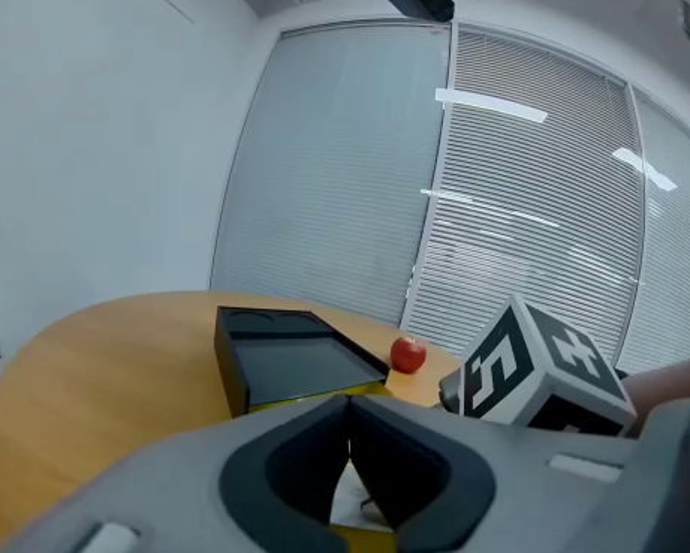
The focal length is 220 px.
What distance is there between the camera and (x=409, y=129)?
93.9 cm

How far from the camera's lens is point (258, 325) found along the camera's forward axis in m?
0.367

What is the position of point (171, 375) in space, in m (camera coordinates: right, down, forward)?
(-0.265, 0.147, 0.278)

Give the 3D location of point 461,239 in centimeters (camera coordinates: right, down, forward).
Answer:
(49.3, -16.3, 89.1)

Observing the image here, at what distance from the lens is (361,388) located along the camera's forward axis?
11.67 inches

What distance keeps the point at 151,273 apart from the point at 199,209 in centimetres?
45.4

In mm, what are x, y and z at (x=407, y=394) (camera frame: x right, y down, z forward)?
(122, 230, 398)

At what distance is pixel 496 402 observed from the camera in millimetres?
76

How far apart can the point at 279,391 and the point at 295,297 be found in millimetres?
881

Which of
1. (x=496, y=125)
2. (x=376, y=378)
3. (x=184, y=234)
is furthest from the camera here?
(x=184, y=234)

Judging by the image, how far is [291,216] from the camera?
1.100 meters

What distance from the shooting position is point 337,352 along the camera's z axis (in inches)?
14.69

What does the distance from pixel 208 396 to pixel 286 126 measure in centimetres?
130.8

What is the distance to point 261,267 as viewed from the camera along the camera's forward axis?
3.770 ft

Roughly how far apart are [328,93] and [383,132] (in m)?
0.415

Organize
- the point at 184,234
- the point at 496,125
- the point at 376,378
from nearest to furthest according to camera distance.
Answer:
the point at 376,378 < the point at 496,125 < the point at 184,234

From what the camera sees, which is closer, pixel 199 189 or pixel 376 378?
pixel 376 378

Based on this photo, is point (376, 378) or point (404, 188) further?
point (404, 188)

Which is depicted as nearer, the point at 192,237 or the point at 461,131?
the point at 461,131

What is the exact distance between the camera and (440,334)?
0.916 m

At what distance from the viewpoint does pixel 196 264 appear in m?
1.212

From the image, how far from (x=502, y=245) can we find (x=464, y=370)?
37.77 inches

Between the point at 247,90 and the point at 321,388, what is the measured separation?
172.3cm
